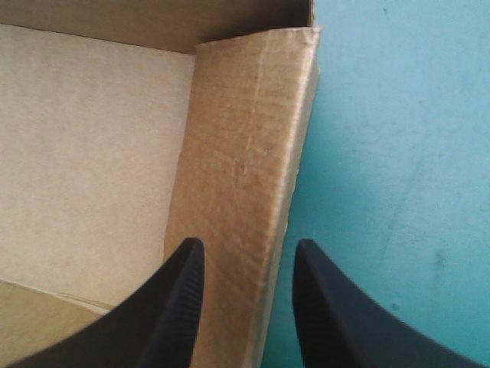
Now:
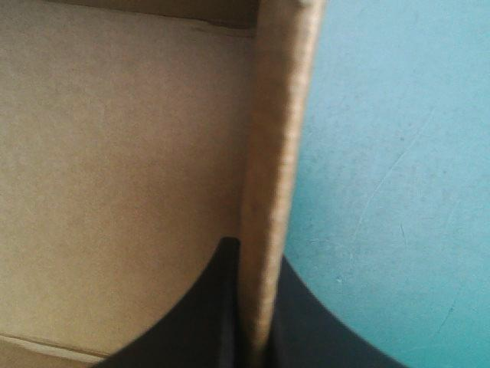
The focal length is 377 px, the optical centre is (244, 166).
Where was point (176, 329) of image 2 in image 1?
on the gripper
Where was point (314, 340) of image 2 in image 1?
on the gripper
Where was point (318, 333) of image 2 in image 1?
on the gripper
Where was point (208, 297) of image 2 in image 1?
on the gripper
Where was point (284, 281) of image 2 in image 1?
on the gripper
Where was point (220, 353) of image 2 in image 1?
on the gripper
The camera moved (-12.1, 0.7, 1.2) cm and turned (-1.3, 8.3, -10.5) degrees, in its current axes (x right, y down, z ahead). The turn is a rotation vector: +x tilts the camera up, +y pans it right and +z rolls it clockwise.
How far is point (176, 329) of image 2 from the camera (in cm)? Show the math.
In image 1: it moves with the camera, so can't triangulate
Depth by eye: about 7.1 cm
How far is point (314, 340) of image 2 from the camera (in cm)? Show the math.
In image 1: it moves with the camera, so can't triangulate
Depth by eye: about 6.8 cm
